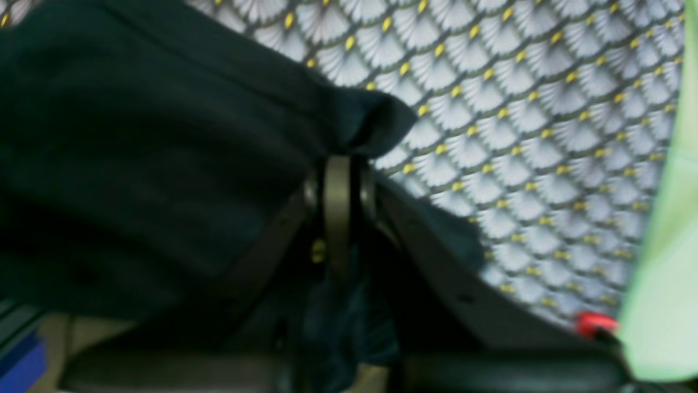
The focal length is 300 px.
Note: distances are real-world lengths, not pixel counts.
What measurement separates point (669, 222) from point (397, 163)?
0.848 feet

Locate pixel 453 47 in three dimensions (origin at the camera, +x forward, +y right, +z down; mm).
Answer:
(193, 67, -96)

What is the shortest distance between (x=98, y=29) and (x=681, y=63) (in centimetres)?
39.4

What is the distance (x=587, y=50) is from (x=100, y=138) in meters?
0.315

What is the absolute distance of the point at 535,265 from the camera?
0.236 metres

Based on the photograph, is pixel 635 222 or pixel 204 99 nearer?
pixel 204 99

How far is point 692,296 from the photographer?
0.279 meters

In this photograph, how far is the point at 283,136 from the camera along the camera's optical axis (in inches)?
6.62

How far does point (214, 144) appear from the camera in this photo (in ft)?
0.537

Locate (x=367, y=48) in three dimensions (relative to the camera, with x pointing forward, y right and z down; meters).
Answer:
(0.182, 0.011, -0.090)

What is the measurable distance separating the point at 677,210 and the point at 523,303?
0.163 meters

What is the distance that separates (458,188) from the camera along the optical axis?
211 millimetres

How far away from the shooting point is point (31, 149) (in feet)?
0.494

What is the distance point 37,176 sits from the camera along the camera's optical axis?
0.151m

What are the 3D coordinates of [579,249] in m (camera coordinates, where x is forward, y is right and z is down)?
(0.241, 0.187, 0.042)

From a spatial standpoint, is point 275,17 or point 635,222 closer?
point 275,17

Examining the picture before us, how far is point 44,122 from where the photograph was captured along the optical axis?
0.149m

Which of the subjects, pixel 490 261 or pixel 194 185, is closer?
pixel 194 185

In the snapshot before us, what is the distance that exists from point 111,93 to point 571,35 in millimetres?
289

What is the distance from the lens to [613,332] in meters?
0.266

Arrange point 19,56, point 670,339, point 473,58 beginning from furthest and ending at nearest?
1. point 670,339
2. point 473,58
3. point 19,56

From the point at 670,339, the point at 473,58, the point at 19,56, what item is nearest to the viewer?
the point at 19,56

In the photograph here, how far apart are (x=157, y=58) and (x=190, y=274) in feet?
0.385
